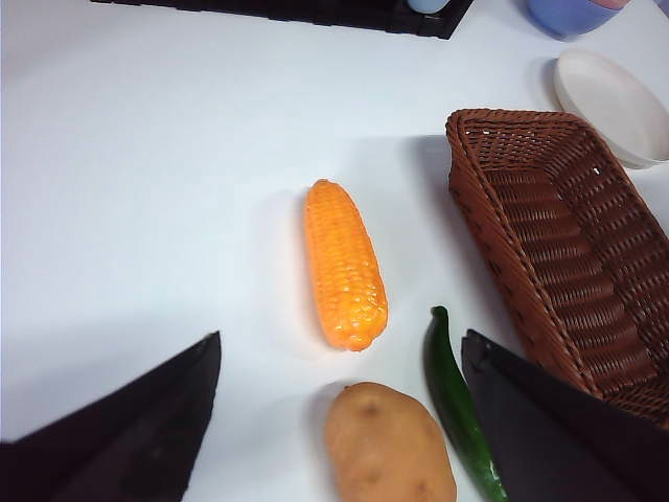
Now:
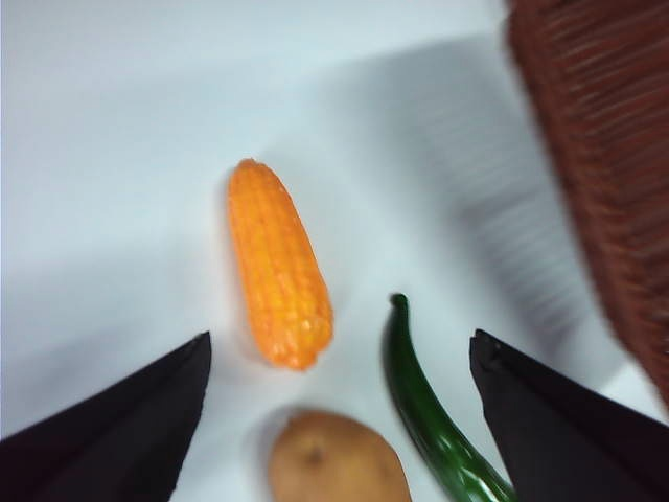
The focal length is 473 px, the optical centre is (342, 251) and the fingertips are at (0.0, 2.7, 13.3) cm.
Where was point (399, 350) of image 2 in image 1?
[439, 350]
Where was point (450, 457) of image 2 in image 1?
[477, 444]
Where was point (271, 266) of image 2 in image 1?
[341, 259]
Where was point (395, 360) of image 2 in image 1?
[434, 359]
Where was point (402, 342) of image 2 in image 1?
[443, 343]
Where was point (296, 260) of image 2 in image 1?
[362, 256]
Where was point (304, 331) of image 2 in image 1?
[365, 314]
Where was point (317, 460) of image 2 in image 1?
[373, 412]
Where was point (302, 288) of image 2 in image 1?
[366, 279]
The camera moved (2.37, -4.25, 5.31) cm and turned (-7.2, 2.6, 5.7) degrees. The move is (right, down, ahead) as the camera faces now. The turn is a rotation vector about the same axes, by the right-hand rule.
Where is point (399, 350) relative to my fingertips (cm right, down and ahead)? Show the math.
In image 1: (439, 350)
Lens distortion: small
Without the rotation = (439, 350) rotated by (7.2, -2.6, -5.7) degrees = (422, 280)
Disparity in y = 280 - 350 = -70 px
Pixels from centre = 280 - 251 = 29 px
Depth = (focal length * move down - pixels from centre * move ahead) / disparity = (473 * (-4.25) - 29 * 5.31) / (-70) = (-2010.25 - 153.99) / (-70) = -2164.24 / (-70) = 30.9 cm
Right of the camera = (x - centre x) * depth / focal length = (399 - 342) * 30.9 / 473 = 3.7 cm
Down from the camera = (y - centre y) * depth / focal length = (350 - 251) * 30.9 / 473 = 6.5 cm
From the fingertips = (right, down, depth) - fingertips = (3.7, 6.5, 30.9) - (0.0, 2.7, 13.3) = (3.7, 3.8, 17.6) cm
Between the fingers? no
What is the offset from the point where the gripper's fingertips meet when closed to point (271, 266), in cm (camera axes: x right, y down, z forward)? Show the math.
In image 1: (341, 259)
Lens distortion: small
Without the rotation = (341, 259) rotated by (7.2, -2.6, -5.7) degrees = (317, 201)
Disparity in y = 201 - 266 = -65 px
Pixels from centre = 201 - 251 = -50 px
Depth = (focal length * move down - pixels from centre * move ahead) / disparity = (473 * (-4.25) - (-50) * 5.31) / (-65) = (-2010.25 - (-265.5)) / (-65) = -1744.75 / (-65) = 26.8 cm
Right of the camera = (x - centre x) * depth / focal length = (271 - 342) * 26.8 / 473 = -4.0 cm
Down from the camera = (y - centre y) * depth / focal length = (266 - 251) * 26.8 / 473 = 0.8 cm
From the fingertips = (right, down, depth) - fingertips = (-4.0, 0.8, 26.8) - (0.0, 2.7, 13.3) = (-4.0, -1.9, 13.5) cm
Between the fingers? no
